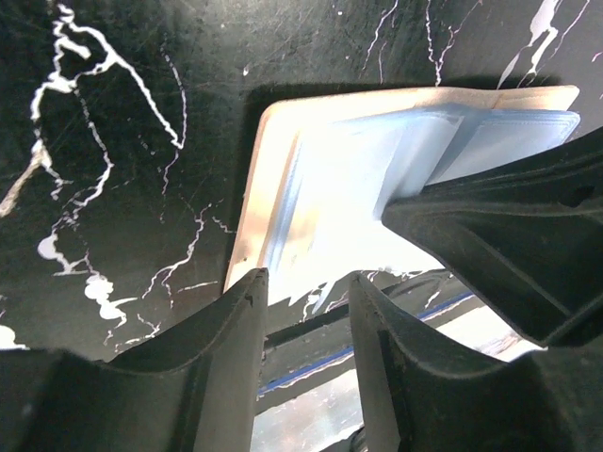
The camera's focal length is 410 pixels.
what depth is point [477, 110] at
[centimeters] -> ~15.4 centimetres.
How far away from the viewer does point [142, 166] sit? [centimeters] -> ~11.0 centimetres.
Is it point [500, 120] or point [59, 212] that's closer to the camera? -> Point [59, 212].
